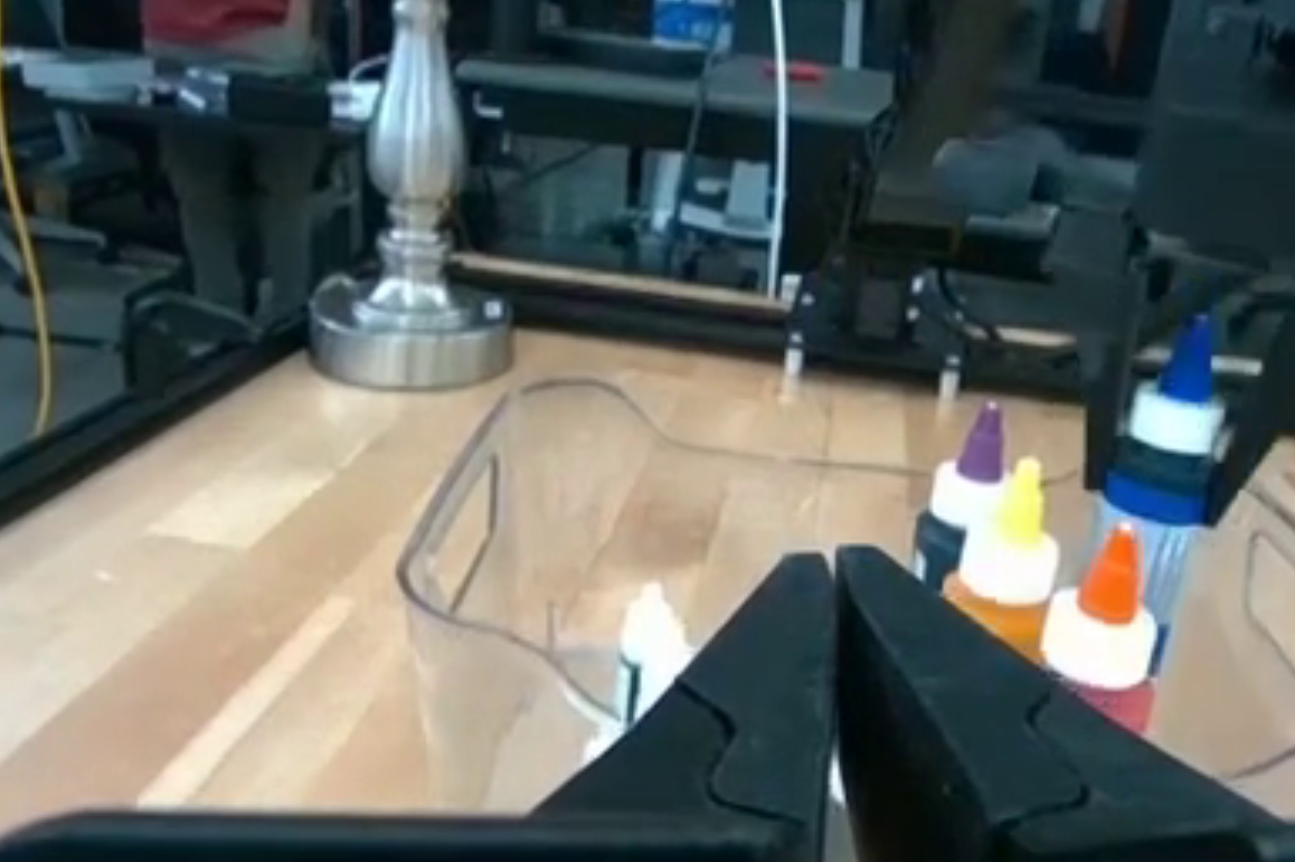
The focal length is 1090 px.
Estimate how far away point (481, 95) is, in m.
1.106
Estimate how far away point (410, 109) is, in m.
0.647
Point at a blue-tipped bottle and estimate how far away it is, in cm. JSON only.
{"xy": [1172, 431], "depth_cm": 33.1}
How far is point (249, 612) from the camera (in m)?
0.412
